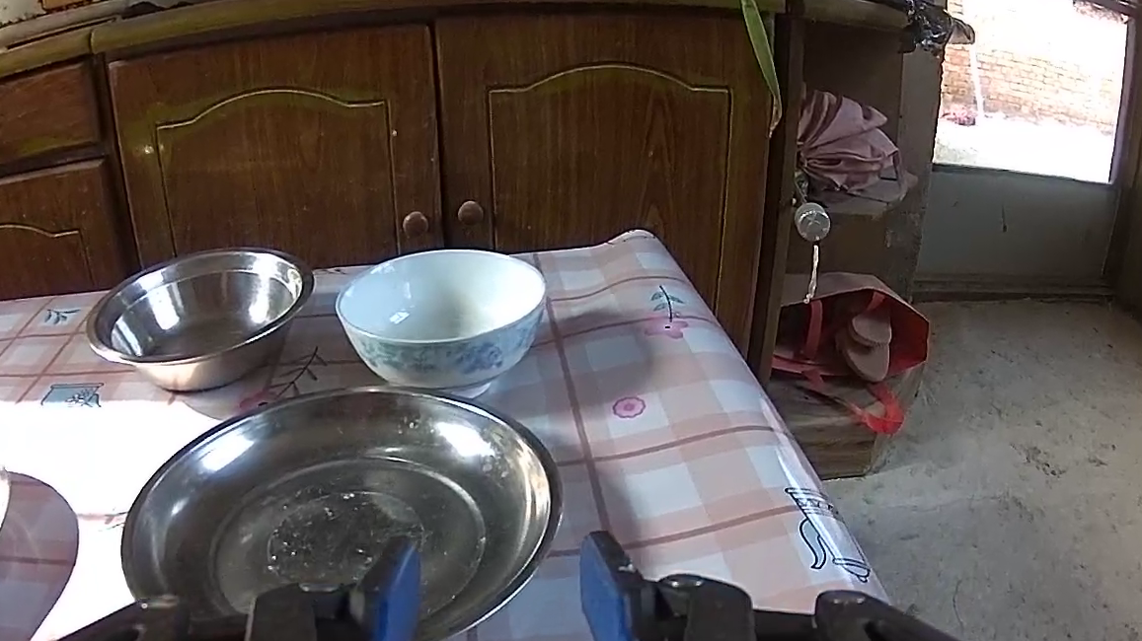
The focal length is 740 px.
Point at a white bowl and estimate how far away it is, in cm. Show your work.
Location: (419, 294)
Endpoints: (337, 309), (537, 326)
Apparent size = sqrt((537 - 337)^2 + (326 - 309)^2) = 201 px
Physical size: about 12.7 cm
Depth = focal length * physical size / apparent size = 740 * 12.7 / 201 = 46.8 cm
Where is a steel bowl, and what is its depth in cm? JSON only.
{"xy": [194, 320], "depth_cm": 54.0}
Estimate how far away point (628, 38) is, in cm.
71.6
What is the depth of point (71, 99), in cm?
71.4
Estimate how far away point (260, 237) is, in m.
0.807
